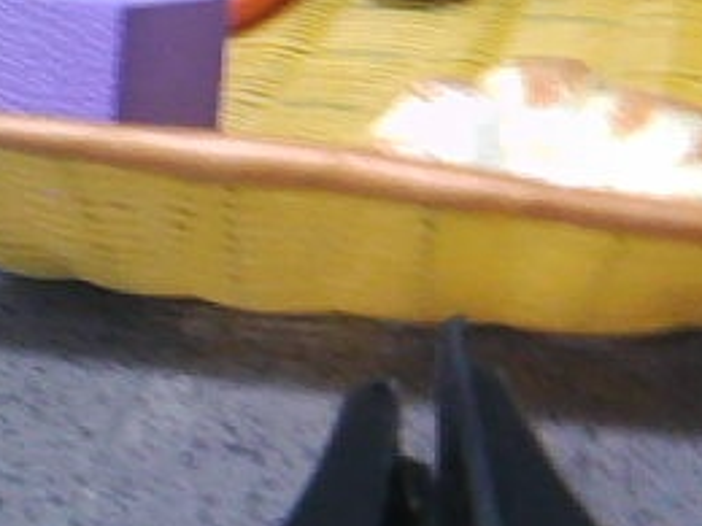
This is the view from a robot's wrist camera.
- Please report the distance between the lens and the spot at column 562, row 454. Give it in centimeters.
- 30.7 centimeters
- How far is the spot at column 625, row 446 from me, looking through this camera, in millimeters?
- 308 millimeters
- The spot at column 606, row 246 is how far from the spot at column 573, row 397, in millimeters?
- 58 millimeters
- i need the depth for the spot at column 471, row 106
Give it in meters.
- 0.329 meters
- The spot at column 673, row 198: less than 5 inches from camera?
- no
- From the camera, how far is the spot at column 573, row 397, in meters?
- 0.324 meters
